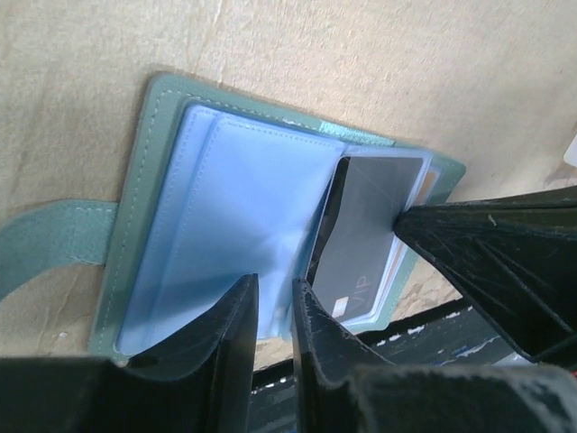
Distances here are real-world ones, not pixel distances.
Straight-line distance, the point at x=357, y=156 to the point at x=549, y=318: 10.2 cm.
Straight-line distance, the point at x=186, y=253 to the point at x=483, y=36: 14.8 cm.
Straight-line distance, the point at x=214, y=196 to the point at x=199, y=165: 1.2 cm.
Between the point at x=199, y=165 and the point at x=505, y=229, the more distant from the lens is the point at x=505, y=229.
